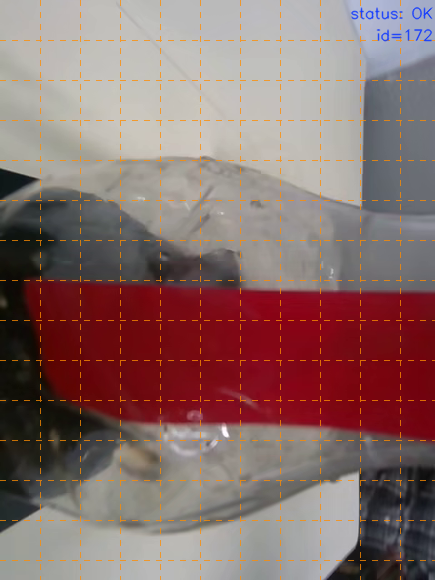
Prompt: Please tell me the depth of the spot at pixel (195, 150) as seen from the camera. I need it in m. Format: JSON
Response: {"value_m": 0.273}

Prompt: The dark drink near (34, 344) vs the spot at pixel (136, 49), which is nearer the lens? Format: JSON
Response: {"value": "dark drink near (34, 344)"}

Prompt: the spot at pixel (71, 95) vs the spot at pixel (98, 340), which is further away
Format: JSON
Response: {"value": "spot at pixel (71, 95)"}

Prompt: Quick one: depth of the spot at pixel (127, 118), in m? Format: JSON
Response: {"value_m": 0.215}

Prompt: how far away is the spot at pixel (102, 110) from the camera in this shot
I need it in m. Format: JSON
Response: {"value_m": 0.200}

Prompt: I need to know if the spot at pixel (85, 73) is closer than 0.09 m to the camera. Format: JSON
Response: {"value": false}

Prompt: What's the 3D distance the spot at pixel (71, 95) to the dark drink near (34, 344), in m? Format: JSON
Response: {"value_m": 0.182}

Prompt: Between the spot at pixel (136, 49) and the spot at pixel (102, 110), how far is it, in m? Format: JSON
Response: {"value_m": 0.058}

